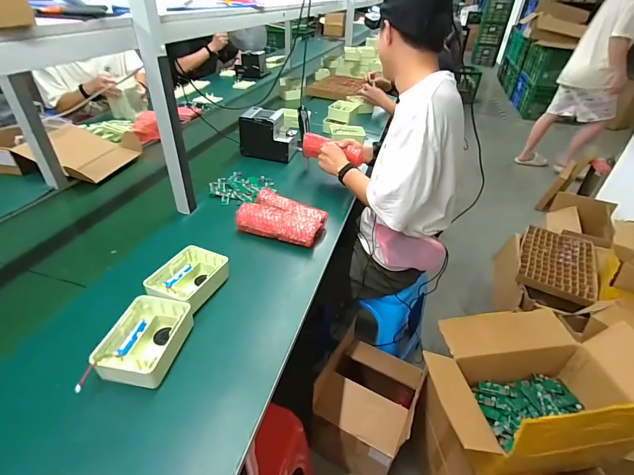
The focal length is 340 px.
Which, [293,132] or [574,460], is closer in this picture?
[574,460]

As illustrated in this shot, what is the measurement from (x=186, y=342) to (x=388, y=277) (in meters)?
0.647

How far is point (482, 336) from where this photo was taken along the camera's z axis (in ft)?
2.916

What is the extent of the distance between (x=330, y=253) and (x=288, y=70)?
6.719 feet

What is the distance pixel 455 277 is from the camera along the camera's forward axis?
1.824m

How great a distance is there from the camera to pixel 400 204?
0.847 metres

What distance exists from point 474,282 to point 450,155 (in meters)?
1.200

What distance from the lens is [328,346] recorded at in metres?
1.297

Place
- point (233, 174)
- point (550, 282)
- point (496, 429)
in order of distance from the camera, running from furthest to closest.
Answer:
point (550, 282) > point (233, 174) > point (496, 429)

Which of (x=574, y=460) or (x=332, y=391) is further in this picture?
(x=332, y=391)

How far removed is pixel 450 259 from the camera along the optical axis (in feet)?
5.987

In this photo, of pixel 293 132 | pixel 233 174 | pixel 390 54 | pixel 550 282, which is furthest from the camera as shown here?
pixel 550 282

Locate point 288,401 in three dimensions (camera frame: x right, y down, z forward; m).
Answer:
(-0.100, 0.586, 1.215)

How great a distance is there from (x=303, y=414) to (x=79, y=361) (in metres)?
0.837

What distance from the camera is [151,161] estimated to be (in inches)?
48.88

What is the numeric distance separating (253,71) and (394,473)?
232.4 centimetres

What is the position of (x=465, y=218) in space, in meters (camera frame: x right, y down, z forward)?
(0.785, -0.101, 1.798)

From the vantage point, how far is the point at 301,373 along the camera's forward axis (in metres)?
1.253

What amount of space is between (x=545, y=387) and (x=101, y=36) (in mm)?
1298

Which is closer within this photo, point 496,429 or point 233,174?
point 496,429

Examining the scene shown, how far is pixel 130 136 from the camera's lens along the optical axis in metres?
1.267

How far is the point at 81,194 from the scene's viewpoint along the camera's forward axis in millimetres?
1055

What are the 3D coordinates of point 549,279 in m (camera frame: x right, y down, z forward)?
(0.975, 0.176, 1.422)
